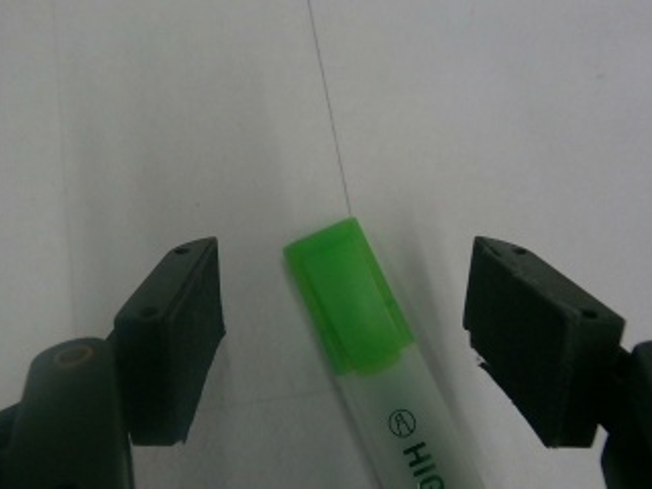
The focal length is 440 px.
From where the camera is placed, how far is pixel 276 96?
149mm

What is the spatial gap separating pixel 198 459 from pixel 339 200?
0.296 feet

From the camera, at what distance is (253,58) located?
0.151m

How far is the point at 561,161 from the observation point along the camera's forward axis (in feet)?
0.472

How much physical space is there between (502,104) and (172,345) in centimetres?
12.9

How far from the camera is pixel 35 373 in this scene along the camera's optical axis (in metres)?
0.061

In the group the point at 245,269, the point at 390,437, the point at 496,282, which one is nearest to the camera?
the point at 496,282

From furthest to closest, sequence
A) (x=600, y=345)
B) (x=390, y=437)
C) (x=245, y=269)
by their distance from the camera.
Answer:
1. (x=245, y=269)
2. (x=390, y=437)
3. (x=600, y=345)

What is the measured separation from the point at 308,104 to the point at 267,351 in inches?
3.21

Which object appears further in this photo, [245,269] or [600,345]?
[245,269]

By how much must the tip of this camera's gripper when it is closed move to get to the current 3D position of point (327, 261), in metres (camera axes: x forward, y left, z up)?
(0.012, 0.003, 0.002)

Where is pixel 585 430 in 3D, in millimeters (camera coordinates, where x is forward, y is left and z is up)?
(72, -41, -30)

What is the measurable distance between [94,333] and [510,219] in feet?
0.448

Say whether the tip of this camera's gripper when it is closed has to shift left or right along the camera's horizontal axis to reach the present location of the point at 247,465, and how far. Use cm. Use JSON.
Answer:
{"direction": "left", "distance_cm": 2.7}

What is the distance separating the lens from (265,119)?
148 mm

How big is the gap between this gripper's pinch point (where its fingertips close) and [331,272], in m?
0.012

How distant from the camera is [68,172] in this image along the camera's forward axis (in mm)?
146

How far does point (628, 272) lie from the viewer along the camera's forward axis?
0.138m

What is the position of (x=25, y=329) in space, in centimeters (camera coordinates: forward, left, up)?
(13.8, 9.7, -2.7)

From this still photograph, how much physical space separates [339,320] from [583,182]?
90 millimetres

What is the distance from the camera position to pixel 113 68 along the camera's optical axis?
0.151 m

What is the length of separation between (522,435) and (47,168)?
0.569ft

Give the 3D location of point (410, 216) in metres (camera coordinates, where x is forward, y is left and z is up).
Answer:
(0.142, -0.027, 0.009)

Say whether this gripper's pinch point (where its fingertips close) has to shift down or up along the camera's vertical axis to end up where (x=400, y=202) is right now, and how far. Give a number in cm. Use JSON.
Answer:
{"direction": "up", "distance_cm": 2.0}

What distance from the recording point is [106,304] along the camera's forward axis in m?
0.139

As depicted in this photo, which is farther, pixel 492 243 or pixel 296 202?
pixel 296 202
